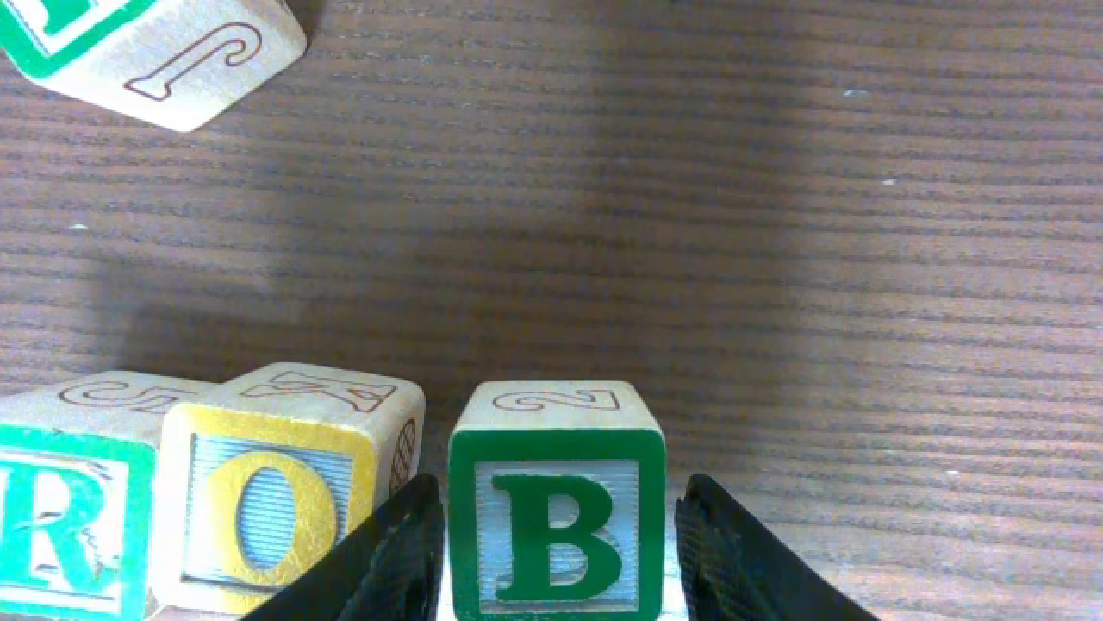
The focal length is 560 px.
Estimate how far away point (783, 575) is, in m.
0.063
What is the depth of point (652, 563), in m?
0.079
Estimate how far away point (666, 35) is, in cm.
10.0
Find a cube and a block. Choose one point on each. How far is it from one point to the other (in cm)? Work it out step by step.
Cube: pixel (78, 425), depth ≈ 7.8 cm
Block: pixel (557, 451), depth ≈ 7.7 cm
Difference across the image ≈ 6.7 cm
Depth difference = 7.8 - 7.7 = 0.1 cm
Straight-line distance = √(difference across the image² + depth difference²) = √(6.7² + 0.1²) = 6.7 cm
